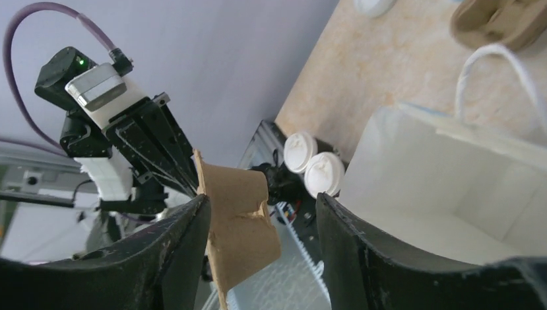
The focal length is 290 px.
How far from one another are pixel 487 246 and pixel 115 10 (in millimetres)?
832

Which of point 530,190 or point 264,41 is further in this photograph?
point 264,41

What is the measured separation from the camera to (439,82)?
0.506 metres

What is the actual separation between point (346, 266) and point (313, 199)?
61.7cm

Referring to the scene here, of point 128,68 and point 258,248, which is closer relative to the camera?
point 258,248

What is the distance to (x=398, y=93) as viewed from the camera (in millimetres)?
570

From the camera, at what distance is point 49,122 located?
0.714 metres

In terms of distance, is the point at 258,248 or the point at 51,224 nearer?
the point at 258,248

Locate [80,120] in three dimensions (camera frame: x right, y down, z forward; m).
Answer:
(-0.259, -0.046, 0.377)

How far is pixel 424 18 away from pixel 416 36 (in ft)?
0.114

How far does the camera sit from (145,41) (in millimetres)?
694

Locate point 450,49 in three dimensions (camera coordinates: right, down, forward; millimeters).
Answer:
(313, -186, 501)

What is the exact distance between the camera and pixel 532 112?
1.295 feet

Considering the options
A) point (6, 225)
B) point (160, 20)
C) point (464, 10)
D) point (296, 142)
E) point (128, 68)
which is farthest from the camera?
point (6, 225)

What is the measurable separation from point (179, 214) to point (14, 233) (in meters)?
2.618

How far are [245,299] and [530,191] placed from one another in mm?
746

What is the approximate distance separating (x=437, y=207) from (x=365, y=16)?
0.482m

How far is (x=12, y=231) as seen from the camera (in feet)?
6.401

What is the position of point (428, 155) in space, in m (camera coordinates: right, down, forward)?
(0.190, 0.001, 0.349)

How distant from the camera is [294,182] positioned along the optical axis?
73.1cm

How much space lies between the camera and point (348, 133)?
656 mm

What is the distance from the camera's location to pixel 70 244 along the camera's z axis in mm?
2119

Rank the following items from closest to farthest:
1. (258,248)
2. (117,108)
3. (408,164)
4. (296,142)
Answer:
1. (258,248)
2. (117,108)
3. (408,164)
4. (296,142)
